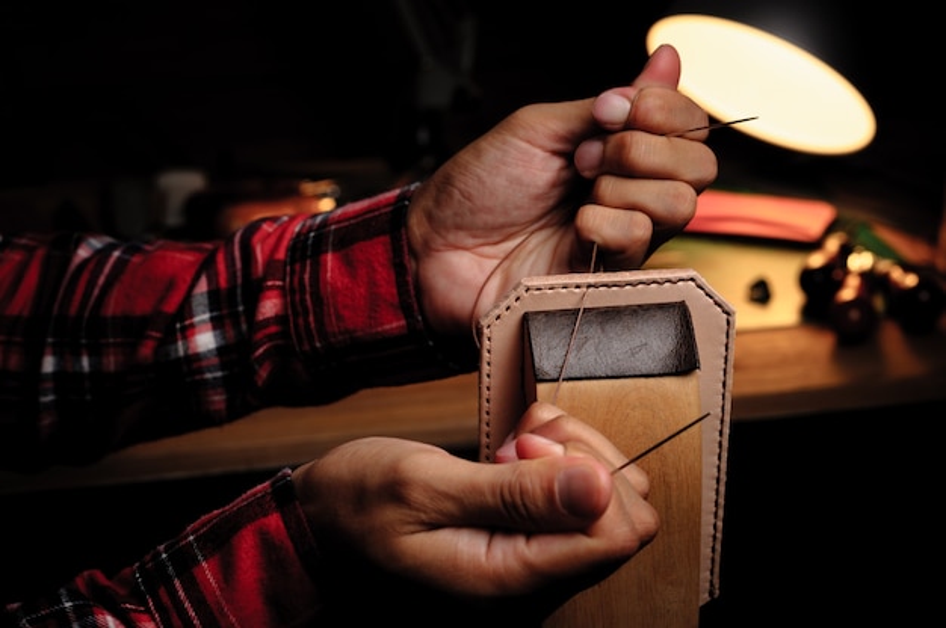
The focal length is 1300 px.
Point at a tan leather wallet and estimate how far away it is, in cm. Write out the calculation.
Location: (611, 296)
Endpoints: (505, 296), (726, 444)
Apparent size = √((726 − 505)² + (444 − 296)²) = 266 px
True size ≈ 10.8 cm
Distance from the camera = focal length × true size / apparent size = 1300 × 10.8 / 266 = 52.8 cm
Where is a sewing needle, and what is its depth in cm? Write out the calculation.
Location: (659, 443)
Endpoints: (611, 473), (709, 414)
Apparent size = √((709 − 611)² + (473 − 414)²) = 114 px
True size ≈ 4.4 cm
Distance from the camera = focal length × true size / apparent size = 1300 × 4.4 / 114 = 50.2 cm
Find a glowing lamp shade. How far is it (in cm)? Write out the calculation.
Location: (765, 83)
Endpoints: (653, 26), (871, 138)
Apparent size = √((871 − 653)² + (138 − 26)²) = 245 px
True size ≈ 17.2 cm
Distance from the camera = focal length × true size / apparent size = 1300 × 17.2 / 245 = 91.3 cm
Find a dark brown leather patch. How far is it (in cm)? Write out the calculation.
Location: (611, 341)
Endpoints: (525, 346), (695, 338)
Apparent size = √((695 − 525)² + (346 − 338)²) = 170 px
True size ≈ 6.6 cm
Distance from the camera = focal length × true size / apparent size = 1300 × 6.6 / 170 = 50.5 cm
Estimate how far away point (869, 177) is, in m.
1.25
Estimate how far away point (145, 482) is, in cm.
80.3
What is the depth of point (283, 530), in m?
0.55
